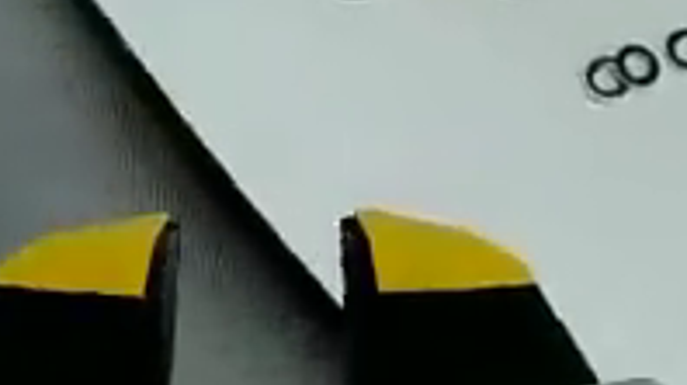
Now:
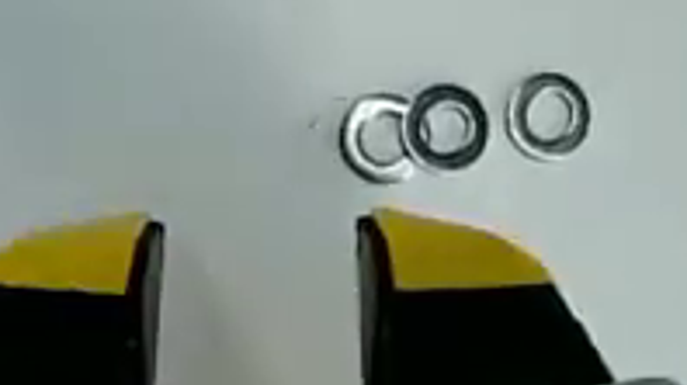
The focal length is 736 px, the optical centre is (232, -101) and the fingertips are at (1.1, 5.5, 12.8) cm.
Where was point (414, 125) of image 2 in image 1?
[621, 68]
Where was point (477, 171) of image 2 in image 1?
[655, 86]
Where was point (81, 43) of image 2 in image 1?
[428, 73]
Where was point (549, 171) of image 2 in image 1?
out of view
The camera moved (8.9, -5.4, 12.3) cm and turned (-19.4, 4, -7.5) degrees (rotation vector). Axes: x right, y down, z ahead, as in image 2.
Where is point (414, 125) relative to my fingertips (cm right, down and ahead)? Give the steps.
In image 1: (621, 68)
Lens distortion: too large to triangulate
Estimated depth ≈ 15.0 cm
Right of the camera ≈ 3.9 cm
Down from the camera ≈ 4.9 cm
Offset = (right, down, depth) - fingertips = (3.9, 4.9, 15.0) - (1.1, 5.5, 12.8) = (2.8, -0.6, 2.2) cm
Between the fingers? no
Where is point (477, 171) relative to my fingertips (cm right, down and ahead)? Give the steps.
In image 1: (655, 86)
Lens distortion: too large to triangulate
Estimated depth ≈ 14.4 cm
Right of the camera ≈ 5.2 cm
Down from the camera ≈ 5.8 cm
Offset = (right, down, depth) - fingertips = (5.2, 5.8, 14.4) - (1.1, 5.5, 12.8) = (4.1, 0.3, 1.6) cm
Between the fingers? no
